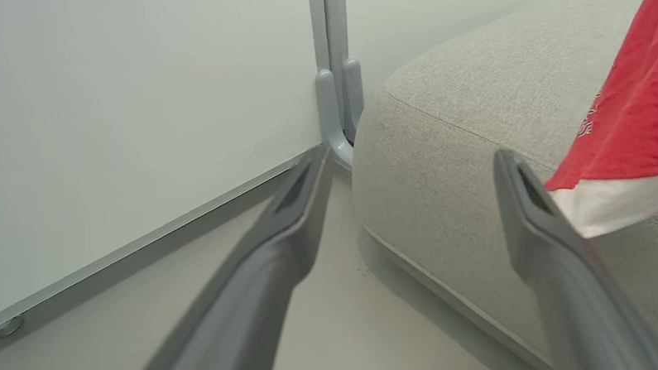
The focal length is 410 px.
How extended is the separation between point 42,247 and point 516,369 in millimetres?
658

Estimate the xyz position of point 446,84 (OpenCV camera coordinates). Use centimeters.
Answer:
(14.0, -12.0, 45.9)

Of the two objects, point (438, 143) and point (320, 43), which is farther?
point (320, 43)

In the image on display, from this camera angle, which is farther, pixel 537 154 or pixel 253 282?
pixel 537 154

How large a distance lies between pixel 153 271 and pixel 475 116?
590mm

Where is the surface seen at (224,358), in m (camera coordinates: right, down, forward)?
(-0.014, 0.024, 0.063)

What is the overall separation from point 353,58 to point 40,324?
667mm

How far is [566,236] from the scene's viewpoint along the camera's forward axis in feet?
0.235

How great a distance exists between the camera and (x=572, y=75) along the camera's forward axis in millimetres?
424

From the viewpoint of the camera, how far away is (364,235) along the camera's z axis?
29.35 inches

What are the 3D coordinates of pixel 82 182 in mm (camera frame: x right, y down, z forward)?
(-325, -6, 595)

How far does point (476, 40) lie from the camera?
1.752ft

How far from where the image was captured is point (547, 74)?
0.434 metres

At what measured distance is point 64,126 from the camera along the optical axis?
548 millimetres

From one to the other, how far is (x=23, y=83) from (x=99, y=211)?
0.666 feet

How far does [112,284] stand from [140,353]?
14.9 centimetres

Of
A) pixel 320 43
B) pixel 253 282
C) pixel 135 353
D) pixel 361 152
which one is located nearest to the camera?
pixel 253 282

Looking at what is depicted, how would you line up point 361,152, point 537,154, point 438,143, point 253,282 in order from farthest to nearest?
1. point 361,152
2. point 438,143
3. point 537,154
4. point 253,282

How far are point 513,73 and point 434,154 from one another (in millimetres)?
144

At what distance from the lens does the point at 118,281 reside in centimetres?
73.0

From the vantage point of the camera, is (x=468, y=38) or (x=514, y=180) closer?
(x=514, y=180)

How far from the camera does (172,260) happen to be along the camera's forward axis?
75.4 centimetres

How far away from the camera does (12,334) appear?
676 millimetres
